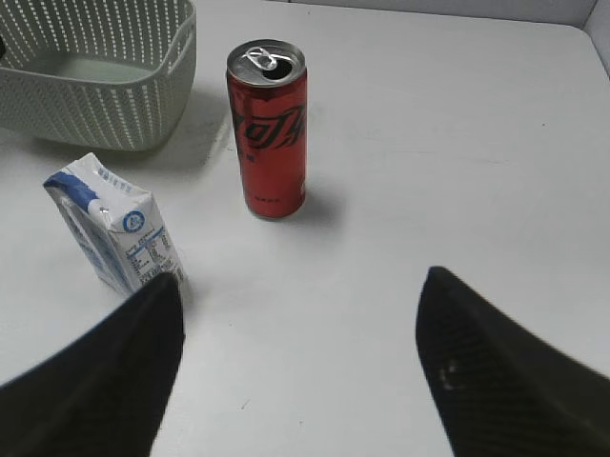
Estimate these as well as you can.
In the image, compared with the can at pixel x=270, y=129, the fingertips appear lower.
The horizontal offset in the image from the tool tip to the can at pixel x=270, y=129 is 1.8 cm to the left.
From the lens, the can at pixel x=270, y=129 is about 31.9 cm away.
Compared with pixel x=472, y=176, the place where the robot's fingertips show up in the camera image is lower.
